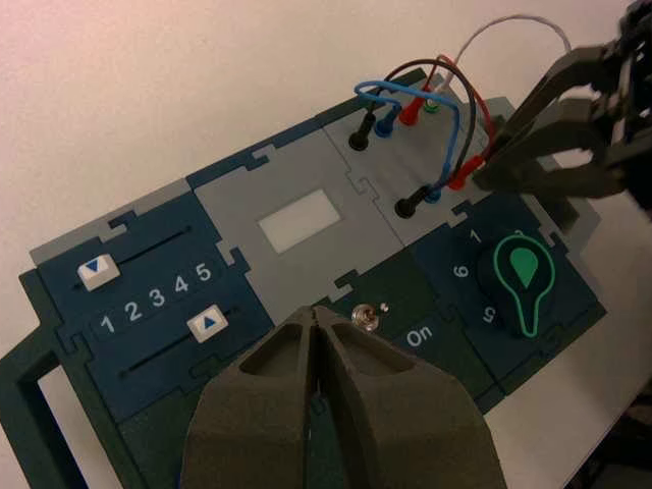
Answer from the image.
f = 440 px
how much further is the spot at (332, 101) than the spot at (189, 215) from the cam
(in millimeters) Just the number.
153
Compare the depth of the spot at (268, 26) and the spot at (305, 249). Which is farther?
spot at (268, 26)
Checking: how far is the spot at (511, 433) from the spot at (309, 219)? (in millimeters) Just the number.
246
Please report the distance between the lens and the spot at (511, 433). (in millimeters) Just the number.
367
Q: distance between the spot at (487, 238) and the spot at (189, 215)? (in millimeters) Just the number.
200
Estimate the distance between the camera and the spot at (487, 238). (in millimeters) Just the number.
314
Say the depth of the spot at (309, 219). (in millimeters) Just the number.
287
